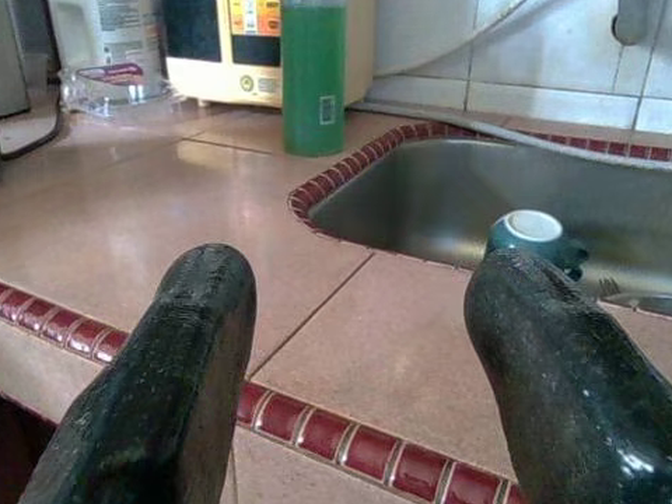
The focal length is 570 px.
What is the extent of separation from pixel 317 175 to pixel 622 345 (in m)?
0.409

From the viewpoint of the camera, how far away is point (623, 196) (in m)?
0.567

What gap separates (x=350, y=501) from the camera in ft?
0.711

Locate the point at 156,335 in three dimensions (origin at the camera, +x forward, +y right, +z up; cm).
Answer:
(7.2, -2.3, -1.1)

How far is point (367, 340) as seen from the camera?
274 mm

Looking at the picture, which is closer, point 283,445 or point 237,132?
point 283,445

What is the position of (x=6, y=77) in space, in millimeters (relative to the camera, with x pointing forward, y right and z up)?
(619, -370, 195)

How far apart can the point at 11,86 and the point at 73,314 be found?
47.0 cm

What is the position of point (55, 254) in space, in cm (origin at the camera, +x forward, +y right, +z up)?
(33.5, -16.8, -0.1)

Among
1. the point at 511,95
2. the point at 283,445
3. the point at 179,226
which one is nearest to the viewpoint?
the point at 283,445

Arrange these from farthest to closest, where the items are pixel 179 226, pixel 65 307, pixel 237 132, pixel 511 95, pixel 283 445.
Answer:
pixel 511 95
pixel 237 132
pixel 179 226
pixel 65 307
pixel 283 445

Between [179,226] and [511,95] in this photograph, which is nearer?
[179,226]

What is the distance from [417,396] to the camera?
0.791 ft

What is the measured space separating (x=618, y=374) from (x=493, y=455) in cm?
16.2

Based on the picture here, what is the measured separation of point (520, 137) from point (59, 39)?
1.787 ft

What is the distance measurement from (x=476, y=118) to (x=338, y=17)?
246 mm

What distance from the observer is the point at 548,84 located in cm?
63.8

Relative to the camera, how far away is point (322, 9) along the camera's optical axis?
459 millimetres

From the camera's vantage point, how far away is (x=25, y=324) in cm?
28.1

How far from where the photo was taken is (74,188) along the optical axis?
0.427 metres

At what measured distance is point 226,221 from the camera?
383mm

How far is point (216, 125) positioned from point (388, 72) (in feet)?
0.784
